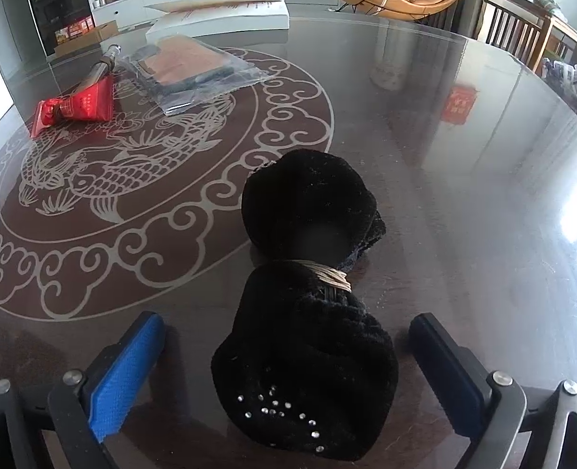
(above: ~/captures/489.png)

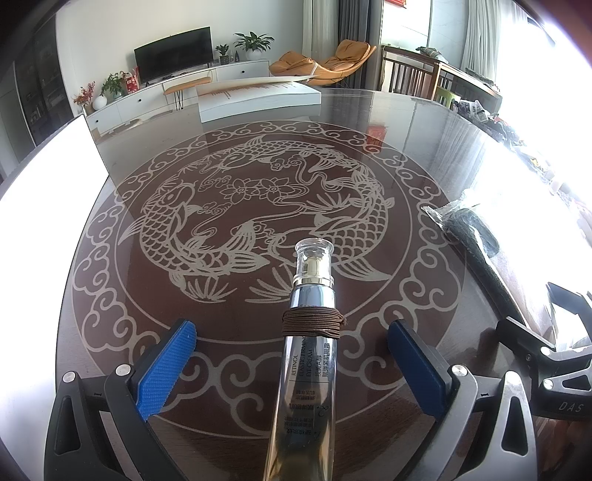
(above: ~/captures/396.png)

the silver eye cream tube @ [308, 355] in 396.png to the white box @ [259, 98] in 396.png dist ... 40 centimetres.
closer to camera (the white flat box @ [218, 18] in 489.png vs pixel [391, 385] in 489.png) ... Pixel [391, 385] in 489.png.
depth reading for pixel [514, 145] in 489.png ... 21 centimetres.
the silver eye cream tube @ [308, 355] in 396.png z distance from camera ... 9 centimetres.
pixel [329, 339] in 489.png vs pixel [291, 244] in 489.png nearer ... Pixel [329, 339] in 489.png.
